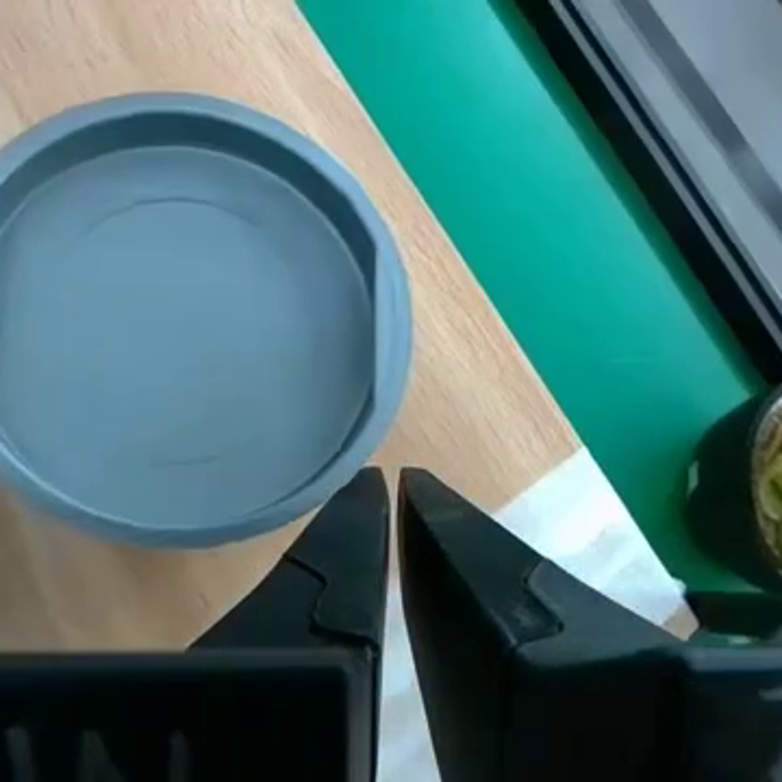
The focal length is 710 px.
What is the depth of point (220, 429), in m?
0.104
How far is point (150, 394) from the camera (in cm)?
10.4
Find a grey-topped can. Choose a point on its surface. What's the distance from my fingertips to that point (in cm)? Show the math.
Where the fingertips would meet: at (408, 508), depth: about 10.9 cm
Grey-topped can: at (170, 324), depth: about 10.6 cm
Ahead = object depth - fingertip depth = 10.6 - 10.9 = -0.3 cm
Right of the fingertips: about -3.6 cm
Down from the fingertips: about -2.8 cm
Straight-line distance = sqrt(ahead^2 + right^2 + down^2) = sqrt((-0.3)^2 + (-3.6)^2 + (-2.8)^2) = 4.6 cm
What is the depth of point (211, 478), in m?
0.102
